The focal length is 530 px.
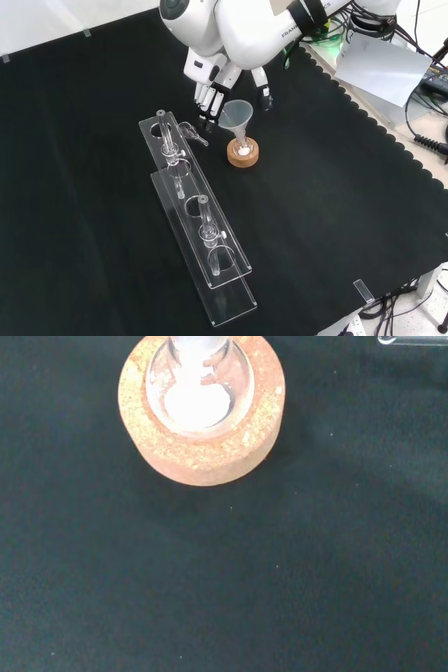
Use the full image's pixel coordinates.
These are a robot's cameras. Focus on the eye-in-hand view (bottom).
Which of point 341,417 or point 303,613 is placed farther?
point 341,417

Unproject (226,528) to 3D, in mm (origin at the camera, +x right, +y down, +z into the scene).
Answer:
(1, 12, 261)

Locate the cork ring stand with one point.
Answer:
(200, 442)

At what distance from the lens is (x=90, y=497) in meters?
0.267

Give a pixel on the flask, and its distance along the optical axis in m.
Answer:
(197,374), 0.224 m

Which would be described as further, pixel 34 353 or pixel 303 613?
pixel 34 353

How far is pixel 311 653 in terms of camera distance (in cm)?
24.6

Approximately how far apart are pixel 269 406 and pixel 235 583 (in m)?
0.086

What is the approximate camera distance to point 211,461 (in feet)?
0.796

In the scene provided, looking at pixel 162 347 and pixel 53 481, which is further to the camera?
pixel 53 481

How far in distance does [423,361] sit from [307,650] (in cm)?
16.2

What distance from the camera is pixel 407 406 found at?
275mm

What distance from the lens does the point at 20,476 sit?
0.271 metres

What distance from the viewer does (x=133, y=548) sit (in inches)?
10.23

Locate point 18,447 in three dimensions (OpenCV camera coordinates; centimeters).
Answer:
(-10.6, -2.9, 27.5)

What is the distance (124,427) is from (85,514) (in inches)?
1.97

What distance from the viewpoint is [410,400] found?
0.276 meters

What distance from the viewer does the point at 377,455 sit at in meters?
0.269

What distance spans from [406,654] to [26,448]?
0.211 meters
